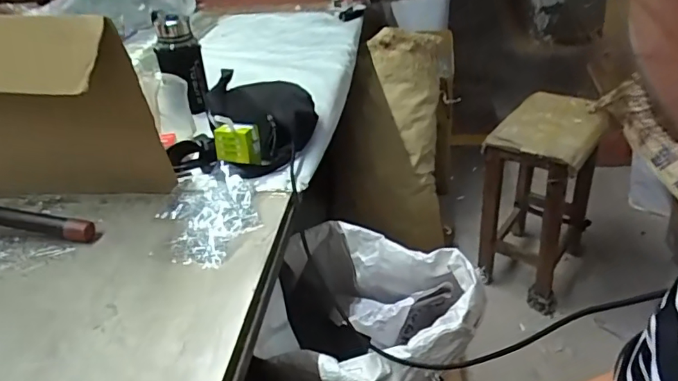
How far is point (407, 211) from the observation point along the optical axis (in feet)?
5.559

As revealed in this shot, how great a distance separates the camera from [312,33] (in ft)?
5.176

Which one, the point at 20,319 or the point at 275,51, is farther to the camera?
the point at 275,51

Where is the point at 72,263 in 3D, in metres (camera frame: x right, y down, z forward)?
(-0.320, 0.088, 0.610)

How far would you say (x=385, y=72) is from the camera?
1657 millimetres

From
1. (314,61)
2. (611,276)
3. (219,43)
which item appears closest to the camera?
(314,61)

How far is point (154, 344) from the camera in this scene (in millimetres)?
490

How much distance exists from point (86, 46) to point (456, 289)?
544 mm

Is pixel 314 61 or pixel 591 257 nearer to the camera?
pixel 314 61

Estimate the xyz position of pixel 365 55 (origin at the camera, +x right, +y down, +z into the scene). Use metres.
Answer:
(0.087, -0.439, 1.647)

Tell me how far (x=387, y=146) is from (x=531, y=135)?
0.443 m

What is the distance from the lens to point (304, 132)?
2.717 ft

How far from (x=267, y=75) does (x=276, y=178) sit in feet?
1.722

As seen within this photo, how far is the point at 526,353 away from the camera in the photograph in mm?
1395

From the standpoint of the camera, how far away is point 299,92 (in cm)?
87.1

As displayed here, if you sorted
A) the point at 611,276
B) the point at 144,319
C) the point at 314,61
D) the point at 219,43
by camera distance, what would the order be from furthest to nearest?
1. the point at 611,276
2. the point at 219,43
3. the point at 314,61
4. the point at 144,319

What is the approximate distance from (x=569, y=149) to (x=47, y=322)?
45.93 inches

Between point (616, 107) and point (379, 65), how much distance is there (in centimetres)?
70.4

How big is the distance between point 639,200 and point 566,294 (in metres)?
0.588

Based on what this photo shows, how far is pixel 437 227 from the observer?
5.959 feet

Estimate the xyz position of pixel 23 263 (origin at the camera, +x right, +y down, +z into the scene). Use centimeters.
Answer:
(-38.5, 9.0, 61.8)

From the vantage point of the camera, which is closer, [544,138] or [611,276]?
[544,138]

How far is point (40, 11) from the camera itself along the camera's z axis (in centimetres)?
181.7
